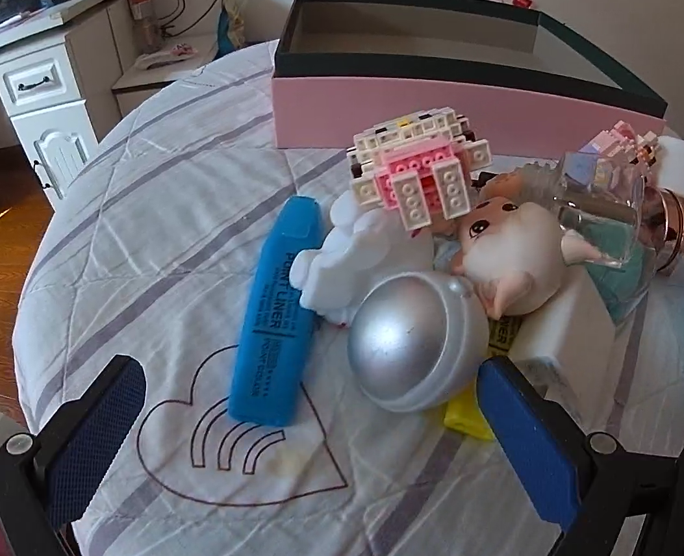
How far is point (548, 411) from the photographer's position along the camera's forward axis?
0.083m

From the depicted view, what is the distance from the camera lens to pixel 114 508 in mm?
100

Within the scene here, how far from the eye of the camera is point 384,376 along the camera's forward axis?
0.114 metres

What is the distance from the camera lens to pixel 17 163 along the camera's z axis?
139.2 centimetres

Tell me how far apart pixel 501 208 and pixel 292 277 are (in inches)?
3.00

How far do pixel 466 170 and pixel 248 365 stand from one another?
9.2cm

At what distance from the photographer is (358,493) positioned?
4.35 inches

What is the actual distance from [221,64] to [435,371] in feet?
1.080

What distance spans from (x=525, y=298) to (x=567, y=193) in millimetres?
47

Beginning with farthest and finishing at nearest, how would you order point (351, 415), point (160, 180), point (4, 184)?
point (4, 184) > point (160, 180) > point (351, 415)

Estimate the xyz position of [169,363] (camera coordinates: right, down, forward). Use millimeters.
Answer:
(-62, 32, 135)

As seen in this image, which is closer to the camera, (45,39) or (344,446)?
(344,446)

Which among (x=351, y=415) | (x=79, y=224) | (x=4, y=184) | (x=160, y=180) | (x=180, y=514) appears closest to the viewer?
(x=180, y=514)

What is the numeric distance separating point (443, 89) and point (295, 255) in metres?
0.129

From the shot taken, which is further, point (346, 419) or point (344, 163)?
point (344, 163)

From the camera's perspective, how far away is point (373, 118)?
0.214m

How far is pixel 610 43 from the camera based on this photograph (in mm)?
1233

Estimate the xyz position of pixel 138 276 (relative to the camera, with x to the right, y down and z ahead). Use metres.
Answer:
(-0.088, 0.001, 0.159)

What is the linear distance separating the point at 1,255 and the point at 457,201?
1.579 m

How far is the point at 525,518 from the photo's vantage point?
0.103 metres

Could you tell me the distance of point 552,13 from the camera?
1160mm

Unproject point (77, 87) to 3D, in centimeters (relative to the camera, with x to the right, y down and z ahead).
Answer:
(-67.2, -47.8, 77.2)

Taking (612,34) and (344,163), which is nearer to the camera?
(344,163)
